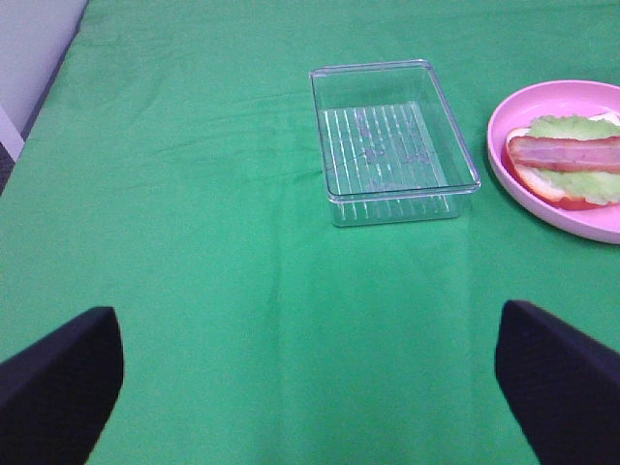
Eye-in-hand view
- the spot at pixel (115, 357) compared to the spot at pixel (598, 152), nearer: the spot at pixel (115, 357)
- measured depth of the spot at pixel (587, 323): 15.0 in
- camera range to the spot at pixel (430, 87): 20.2 in
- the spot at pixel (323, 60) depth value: 24.2 in
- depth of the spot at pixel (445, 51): 24.4 in
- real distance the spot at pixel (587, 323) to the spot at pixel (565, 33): 17.0 in
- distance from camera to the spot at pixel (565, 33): 25.1 in
